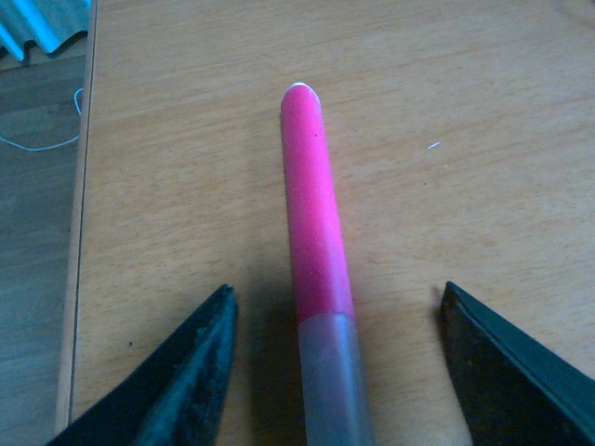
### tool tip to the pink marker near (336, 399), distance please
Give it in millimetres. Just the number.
25

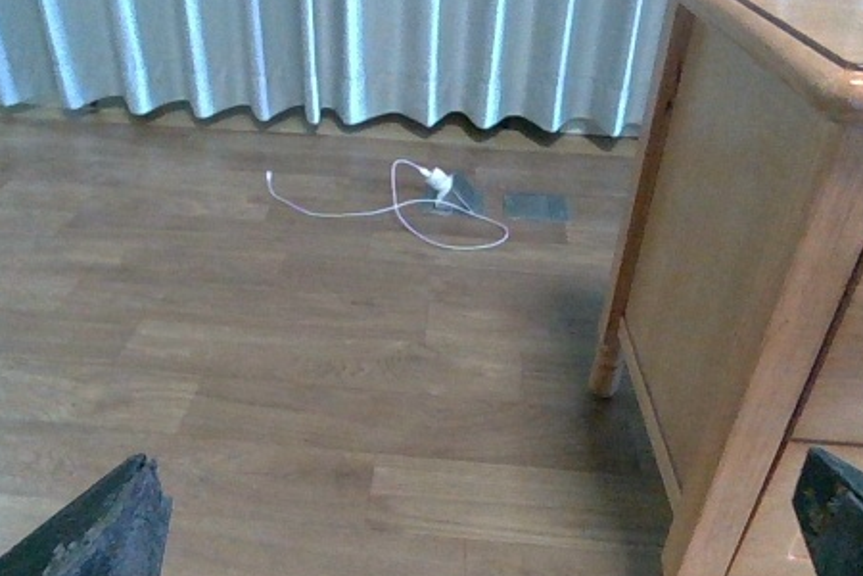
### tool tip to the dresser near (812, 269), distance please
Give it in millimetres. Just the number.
419

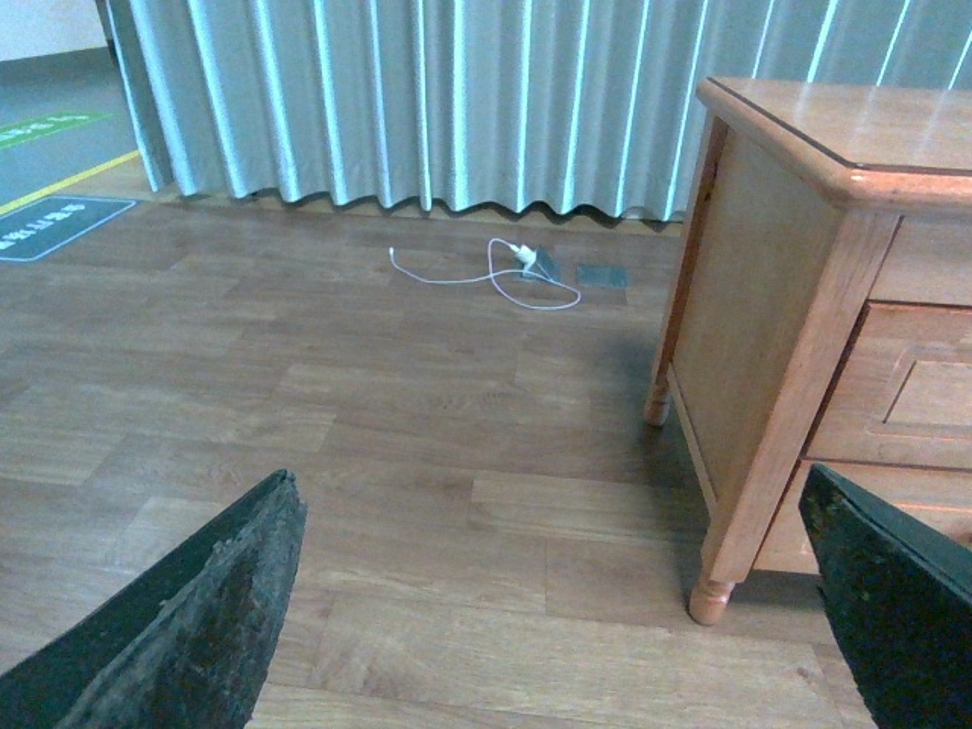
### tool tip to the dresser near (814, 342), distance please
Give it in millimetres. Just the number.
431

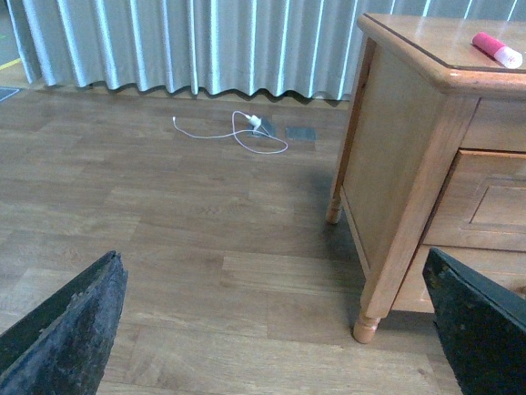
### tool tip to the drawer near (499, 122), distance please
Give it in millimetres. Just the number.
439

